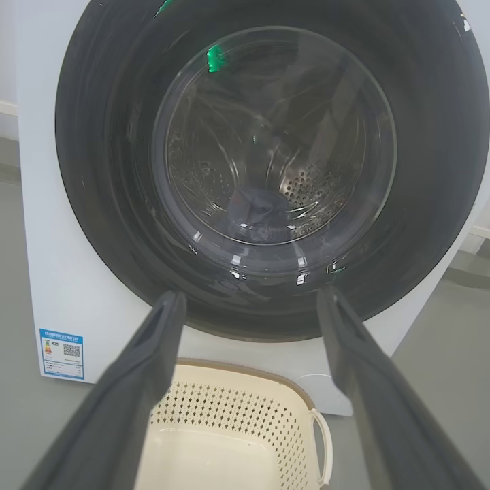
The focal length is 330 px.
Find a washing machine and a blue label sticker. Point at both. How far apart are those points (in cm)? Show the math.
Washing machine: at (268, 141), depth: about 42.1 cm
Blue label sticker: at (62, 352), depth: about 52.8 cm
Gap in the image plane: about 45.1 cm
Depth gap = 52.8 - 42.1 = 10.7 cm
Total distance = sqrt(gap in the image plane^2 + depth gap^2) = sqrt(45.1^2 + 10.7^2) = 46.4 cm
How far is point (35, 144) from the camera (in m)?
0.381
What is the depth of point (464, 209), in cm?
38.7
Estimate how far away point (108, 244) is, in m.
0.408
